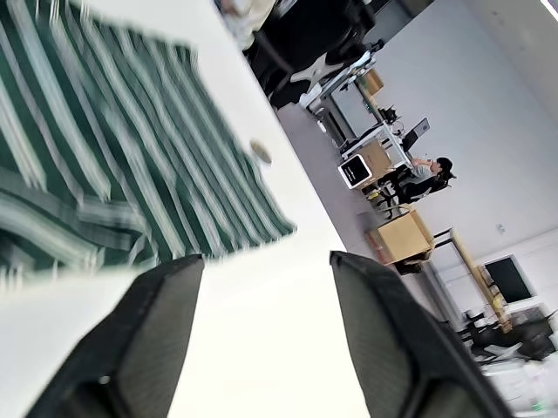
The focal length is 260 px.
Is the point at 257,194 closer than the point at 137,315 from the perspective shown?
No

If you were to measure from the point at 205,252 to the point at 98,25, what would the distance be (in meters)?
0.297

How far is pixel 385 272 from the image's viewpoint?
0.074 meters

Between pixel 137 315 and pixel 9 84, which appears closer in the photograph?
pixel 137 315

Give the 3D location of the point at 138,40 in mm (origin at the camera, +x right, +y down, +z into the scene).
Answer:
(-183, -250, 349)

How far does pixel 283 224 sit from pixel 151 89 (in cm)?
24.3

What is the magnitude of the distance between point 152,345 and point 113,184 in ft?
0.641

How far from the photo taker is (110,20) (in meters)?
0.325

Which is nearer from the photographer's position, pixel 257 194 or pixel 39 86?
pixel 39 86

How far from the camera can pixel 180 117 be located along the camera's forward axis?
0.334 m

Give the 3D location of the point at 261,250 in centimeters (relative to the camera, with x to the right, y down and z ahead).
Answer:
(-1.9, 2.6, 33.2)

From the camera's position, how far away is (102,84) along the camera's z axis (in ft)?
0.862

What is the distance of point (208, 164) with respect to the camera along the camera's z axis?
13.10 inches

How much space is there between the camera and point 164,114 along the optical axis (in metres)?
0.314

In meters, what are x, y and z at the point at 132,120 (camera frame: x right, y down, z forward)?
(-0.146, -0.110, 0.268)

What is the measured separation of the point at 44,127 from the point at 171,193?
0.103 metres

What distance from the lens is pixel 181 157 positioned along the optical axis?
11.77 inches

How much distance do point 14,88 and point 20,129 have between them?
0.040 m

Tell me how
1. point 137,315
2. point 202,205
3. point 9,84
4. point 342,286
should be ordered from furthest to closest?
point 202,205
point 9,84
point 342,286
point 137,315

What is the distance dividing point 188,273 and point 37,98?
0.223 m

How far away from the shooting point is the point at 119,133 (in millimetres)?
247

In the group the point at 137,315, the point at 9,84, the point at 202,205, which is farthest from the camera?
the point at 202,205

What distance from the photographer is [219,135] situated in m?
0.383
